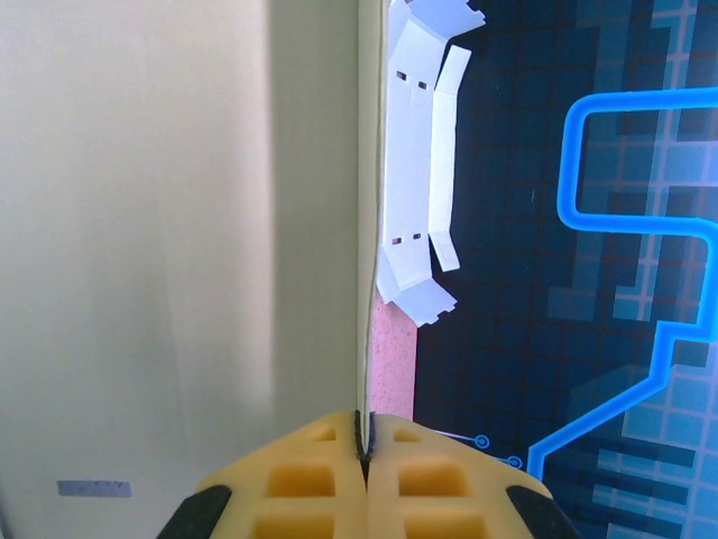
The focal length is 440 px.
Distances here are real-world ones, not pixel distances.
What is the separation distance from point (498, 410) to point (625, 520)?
17.5 centimetres

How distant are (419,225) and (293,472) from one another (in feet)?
1.294

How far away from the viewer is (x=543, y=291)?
473 millimetres

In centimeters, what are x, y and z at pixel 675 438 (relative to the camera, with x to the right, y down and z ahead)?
(32.4, 16.9, 44.7)

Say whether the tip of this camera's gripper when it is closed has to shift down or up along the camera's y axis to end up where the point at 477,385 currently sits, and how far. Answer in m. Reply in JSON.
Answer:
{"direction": "down", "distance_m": 0.097}

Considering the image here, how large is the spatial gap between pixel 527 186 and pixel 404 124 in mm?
157

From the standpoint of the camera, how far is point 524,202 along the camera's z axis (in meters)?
0.464

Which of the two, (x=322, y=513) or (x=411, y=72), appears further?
(x=411, y=72)

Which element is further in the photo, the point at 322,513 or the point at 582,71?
the point at 582,71

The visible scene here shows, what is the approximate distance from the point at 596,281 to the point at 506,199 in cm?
12.5

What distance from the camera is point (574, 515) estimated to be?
499mm

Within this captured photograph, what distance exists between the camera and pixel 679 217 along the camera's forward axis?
1.362ft

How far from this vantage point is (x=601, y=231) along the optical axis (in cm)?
44.2

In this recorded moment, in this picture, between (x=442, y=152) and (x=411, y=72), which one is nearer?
(x=411, y=72)

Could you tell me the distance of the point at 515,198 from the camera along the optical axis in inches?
18.38

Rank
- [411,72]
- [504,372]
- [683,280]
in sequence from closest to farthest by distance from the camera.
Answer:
1. [411,72]
2. [683,280]
3. [504,372]

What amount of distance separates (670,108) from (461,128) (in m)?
0.192

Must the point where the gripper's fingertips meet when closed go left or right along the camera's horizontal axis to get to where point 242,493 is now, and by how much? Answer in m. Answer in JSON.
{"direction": "left", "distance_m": 0.018}

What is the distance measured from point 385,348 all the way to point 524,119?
274mm

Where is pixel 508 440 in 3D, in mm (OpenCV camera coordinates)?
(174, 196, 514)

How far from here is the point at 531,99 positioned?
44.5 centimetres

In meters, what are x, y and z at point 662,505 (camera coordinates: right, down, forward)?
(0.321, 0.246, 0.462)

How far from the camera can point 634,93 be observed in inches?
16.21

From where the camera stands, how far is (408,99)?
0.398 meters

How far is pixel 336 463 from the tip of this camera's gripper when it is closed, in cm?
2.4

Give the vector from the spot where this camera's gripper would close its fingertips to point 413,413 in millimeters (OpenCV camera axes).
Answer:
(65, 141, 459)

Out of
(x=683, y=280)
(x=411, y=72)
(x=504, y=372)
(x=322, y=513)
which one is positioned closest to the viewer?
(x=322, y=513)
